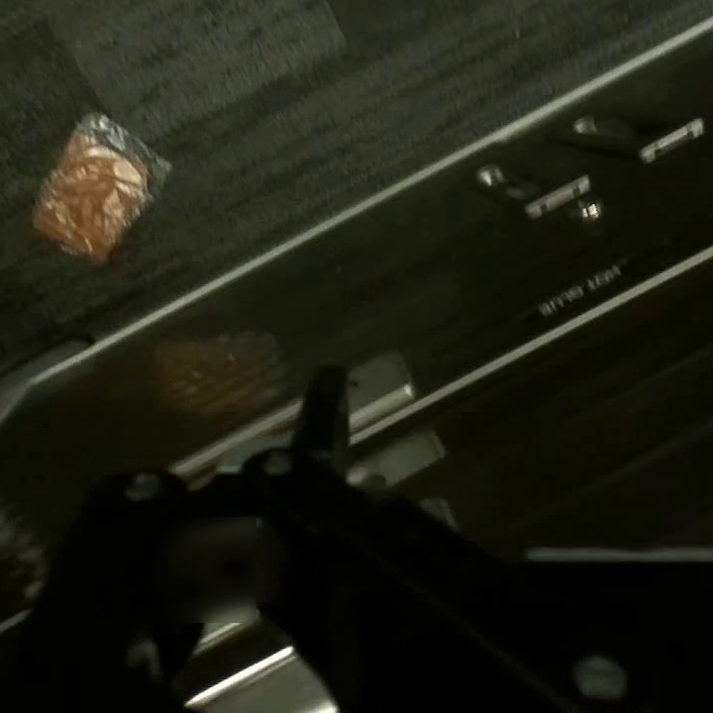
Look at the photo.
Depth estimate for the orange packet, please.
Answer: Roughly 101.5 centimeters.
How long is the orange packet, as best you can tell?
Answer: Roughly 19.2 centimeters at its longest.
